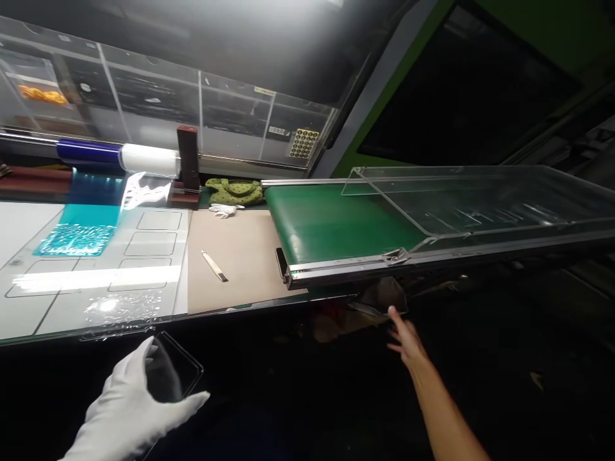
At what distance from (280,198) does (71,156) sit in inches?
23.24

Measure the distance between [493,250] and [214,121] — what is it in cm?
98.4

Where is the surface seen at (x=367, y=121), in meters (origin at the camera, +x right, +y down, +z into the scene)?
(0.248, -0.607, 0.857)

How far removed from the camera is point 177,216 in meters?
0.660

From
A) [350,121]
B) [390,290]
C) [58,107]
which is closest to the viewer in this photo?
[58,107]

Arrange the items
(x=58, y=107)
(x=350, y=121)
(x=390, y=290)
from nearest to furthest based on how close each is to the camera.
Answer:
(x=58, y=107) < (x=350, y=121) < (x=390, y=290)

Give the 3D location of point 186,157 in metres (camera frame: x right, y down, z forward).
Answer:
(-0.384, -0.307, 0.596)

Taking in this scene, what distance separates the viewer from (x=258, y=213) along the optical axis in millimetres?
811

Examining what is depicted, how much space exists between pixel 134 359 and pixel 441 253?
2.033 ft

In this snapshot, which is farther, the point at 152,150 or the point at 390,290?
the point at 390,290

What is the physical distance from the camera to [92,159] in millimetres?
507

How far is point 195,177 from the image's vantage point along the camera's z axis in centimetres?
65.5

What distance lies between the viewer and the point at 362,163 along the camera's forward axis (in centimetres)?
102.9

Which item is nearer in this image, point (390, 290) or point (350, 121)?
point (350, 121)

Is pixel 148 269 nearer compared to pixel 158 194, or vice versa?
pixel 148 269

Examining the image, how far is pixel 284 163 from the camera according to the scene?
2.863 feet

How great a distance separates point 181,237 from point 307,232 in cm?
40.5

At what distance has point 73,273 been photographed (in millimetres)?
415

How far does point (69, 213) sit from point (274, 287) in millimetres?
671

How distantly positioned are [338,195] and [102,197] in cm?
74.2

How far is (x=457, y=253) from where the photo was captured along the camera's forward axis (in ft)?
1.744

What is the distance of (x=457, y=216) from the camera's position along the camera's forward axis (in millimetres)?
677

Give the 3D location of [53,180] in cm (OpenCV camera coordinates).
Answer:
(-75.1, -19.6, 51.7)
